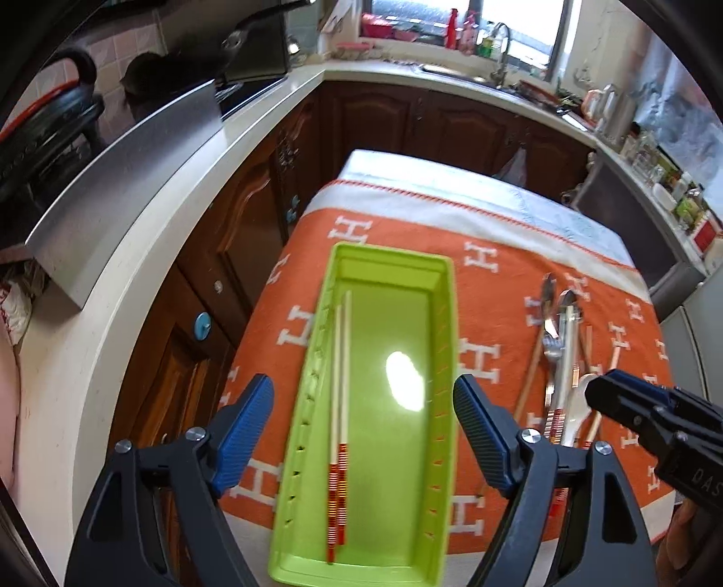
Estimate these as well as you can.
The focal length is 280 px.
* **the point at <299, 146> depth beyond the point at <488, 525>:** 48.6 centimeters
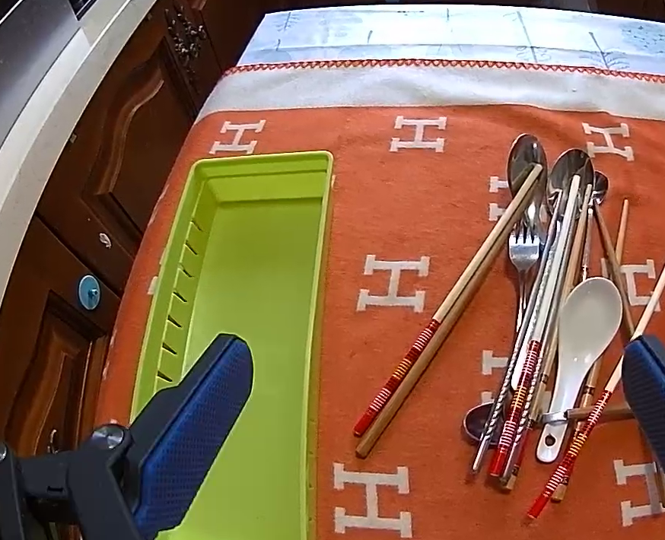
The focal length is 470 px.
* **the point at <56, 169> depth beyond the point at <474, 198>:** 6.0 centimeters
